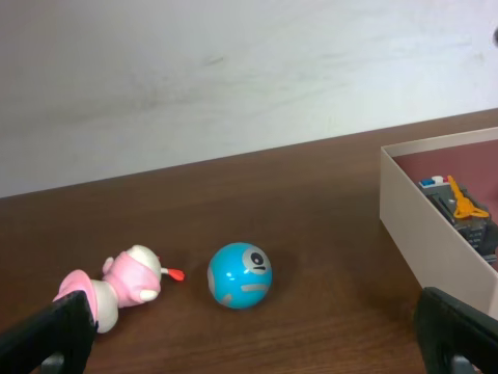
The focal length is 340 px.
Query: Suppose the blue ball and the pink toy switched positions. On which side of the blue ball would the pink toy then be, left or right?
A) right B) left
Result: A) right
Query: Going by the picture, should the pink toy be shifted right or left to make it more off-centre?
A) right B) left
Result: B) left
